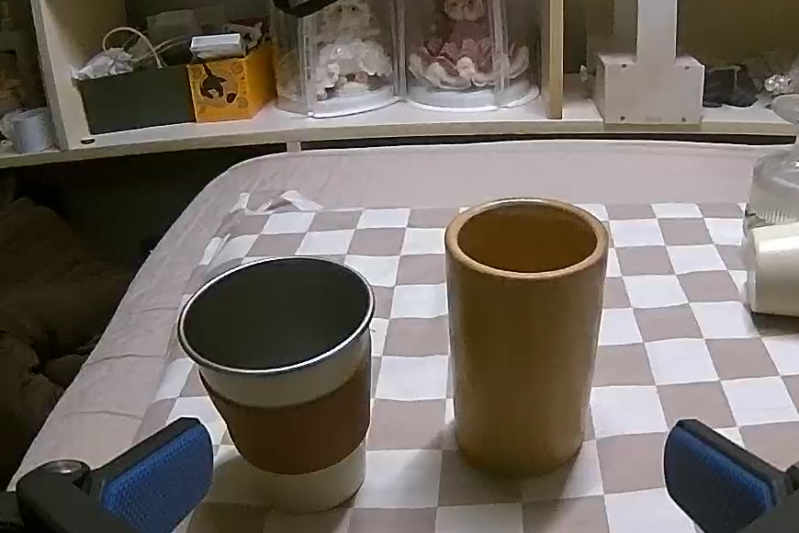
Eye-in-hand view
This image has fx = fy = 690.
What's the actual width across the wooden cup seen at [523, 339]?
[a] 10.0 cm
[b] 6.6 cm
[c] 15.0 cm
[b] 6.6 cm
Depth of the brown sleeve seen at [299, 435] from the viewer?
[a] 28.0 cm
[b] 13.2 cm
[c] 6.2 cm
[a] 28.0 cm
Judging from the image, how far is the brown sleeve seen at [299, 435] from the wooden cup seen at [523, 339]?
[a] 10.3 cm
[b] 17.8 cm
[a] 10.3 cm
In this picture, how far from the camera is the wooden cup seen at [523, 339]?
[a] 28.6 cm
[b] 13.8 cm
[a] 28.6 cm
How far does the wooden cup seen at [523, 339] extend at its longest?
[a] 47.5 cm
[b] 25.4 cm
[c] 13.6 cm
[c] 13.6 cm
